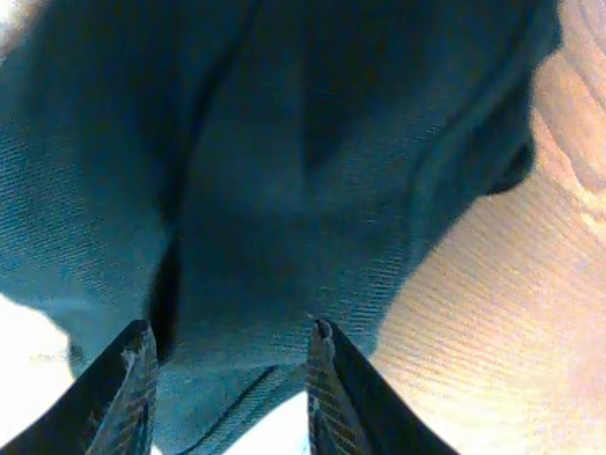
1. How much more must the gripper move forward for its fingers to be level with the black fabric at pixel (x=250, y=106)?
approximately 7.2 cm
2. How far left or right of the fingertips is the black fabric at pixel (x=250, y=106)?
right: 0.4 cm
